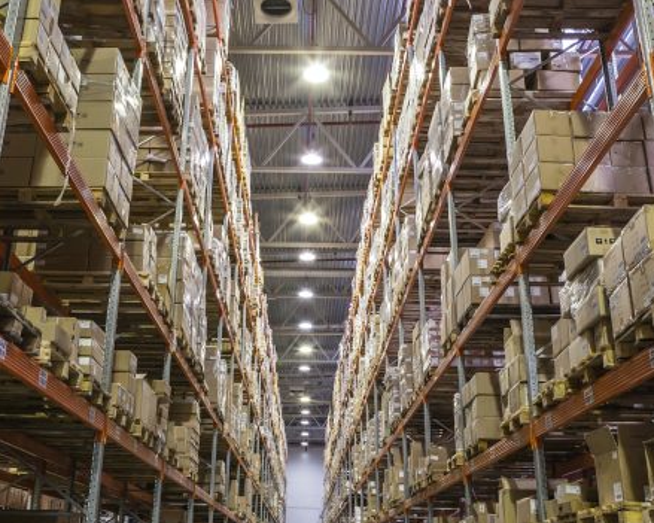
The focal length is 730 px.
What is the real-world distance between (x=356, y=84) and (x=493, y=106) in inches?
376

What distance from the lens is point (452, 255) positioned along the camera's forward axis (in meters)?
7.62

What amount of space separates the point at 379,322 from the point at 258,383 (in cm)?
538

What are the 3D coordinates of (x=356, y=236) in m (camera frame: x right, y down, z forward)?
(0.86, -0.73, 21.18)

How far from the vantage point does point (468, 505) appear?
712 centimetres

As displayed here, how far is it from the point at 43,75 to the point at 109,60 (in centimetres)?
132

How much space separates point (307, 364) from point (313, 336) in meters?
2.68

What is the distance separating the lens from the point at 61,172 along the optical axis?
15.4 ft

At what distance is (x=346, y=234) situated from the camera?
70.3ft

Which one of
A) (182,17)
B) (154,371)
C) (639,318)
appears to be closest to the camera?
(639,318)

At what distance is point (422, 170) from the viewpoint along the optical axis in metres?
9.24

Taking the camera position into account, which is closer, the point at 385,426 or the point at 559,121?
the point at 559,121

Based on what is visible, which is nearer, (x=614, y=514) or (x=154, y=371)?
(x=614, y=514)

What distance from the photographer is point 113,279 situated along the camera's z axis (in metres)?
5.76

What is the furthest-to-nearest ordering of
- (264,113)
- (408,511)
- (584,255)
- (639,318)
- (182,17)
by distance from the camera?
(264,113)
(408,511)
(182,17)
(584,255)
(639,318)

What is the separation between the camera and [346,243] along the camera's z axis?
20.0 meters

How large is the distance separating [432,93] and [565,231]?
411 centimetres

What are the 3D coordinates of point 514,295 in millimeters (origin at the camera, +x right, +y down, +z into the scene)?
(1653, 304, 6483)

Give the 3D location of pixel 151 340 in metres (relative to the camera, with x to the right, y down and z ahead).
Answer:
(-1.91, 0.86, 7.84)

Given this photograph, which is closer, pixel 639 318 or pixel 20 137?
pixel 639 318

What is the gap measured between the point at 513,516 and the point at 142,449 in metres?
3.37

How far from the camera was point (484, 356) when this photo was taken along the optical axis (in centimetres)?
836

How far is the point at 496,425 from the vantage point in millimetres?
6523
